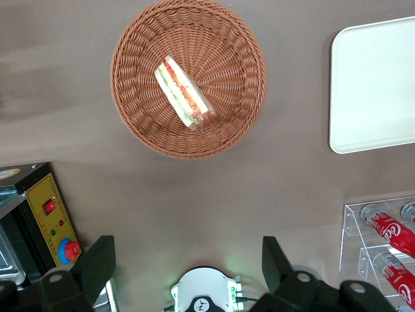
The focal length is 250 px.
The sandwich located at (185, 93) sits 31.9cm from the gripper's fingertips.
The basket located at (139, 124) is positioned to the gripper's left.
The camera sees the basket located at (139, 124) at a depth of 51.1cm.
